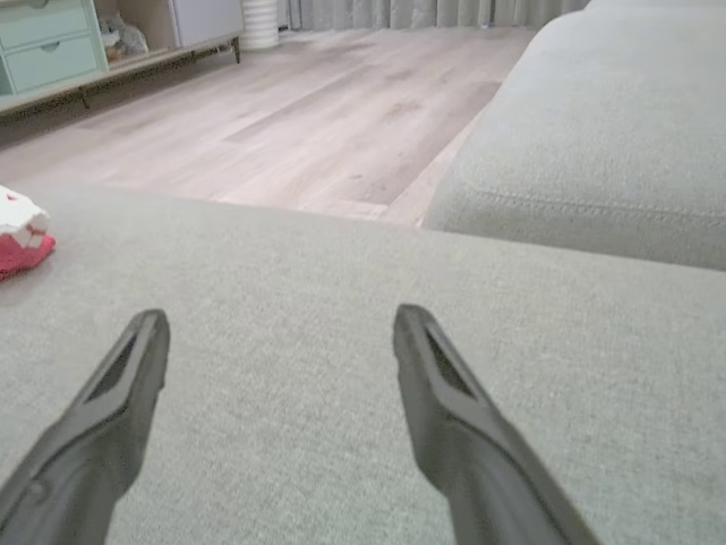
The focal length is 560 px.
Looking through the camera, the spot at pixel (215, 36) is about nine feet away.
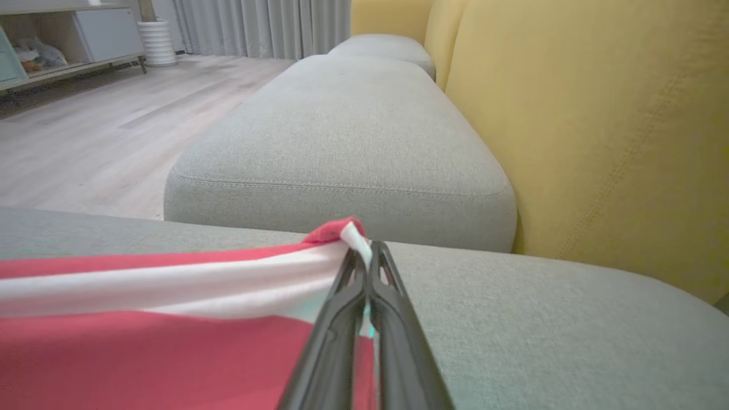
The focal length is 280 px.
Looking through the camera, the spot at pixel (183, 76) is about seven feet away.
